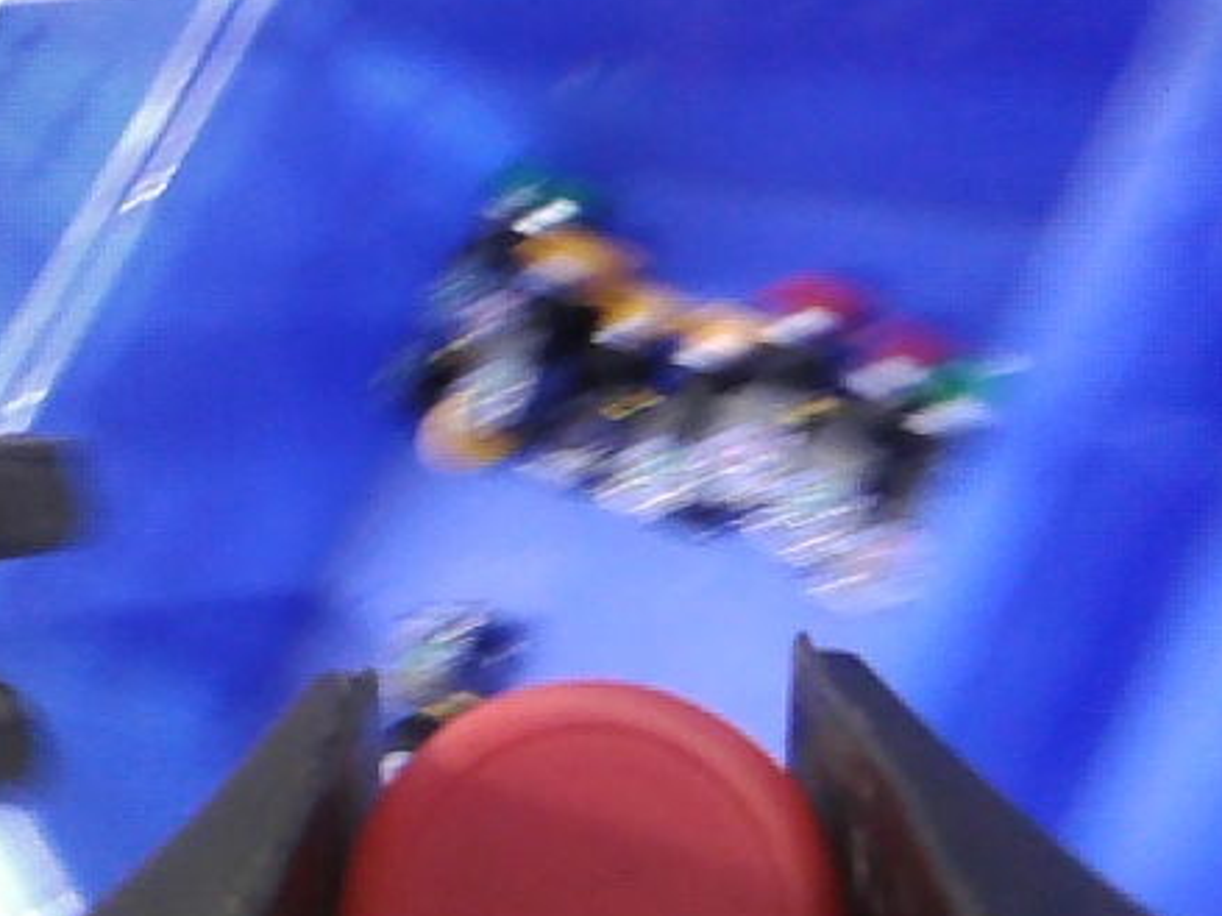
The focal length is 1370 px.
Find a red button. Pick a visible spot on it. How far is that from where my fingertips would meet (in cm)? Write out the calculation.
Where the fingertips would meet: at (594, 767), depth ≈ 11.7 cm
Red button: at (597, 903), depth ≈ 9.4 cm
Forward = object depth - fingertip depth = 9.4 - 11.7 = -2.3 cm
Right of the fingertips ≈ 0.0 cm
Down from the fingertips ≈ 0.3 cm
Straight-line distance = sqrt(forward^2 + right^2 + down^2) = sqrt((-2.3)^2 + 0.0^2 + 0.3^2) = 2.3 cm
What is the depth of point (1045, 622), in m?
0.237
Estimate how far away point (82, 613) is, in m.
0.568
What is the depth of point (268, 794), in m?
0.091
